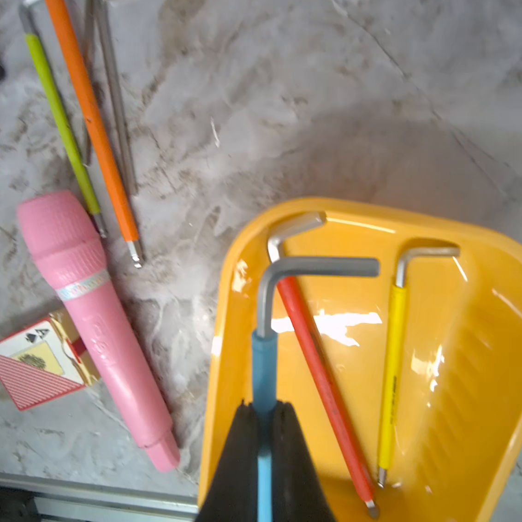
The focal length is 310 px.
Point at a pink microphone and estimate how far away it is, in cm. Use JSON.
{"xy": [62, 238], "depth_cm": 21.2}
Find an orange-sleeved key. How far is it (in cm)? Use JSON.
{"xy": [56, 4], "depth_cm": 20.0}
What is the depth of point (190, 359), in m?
0.263
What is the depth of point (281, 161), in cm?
21.2
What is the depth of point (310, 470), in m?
0.070
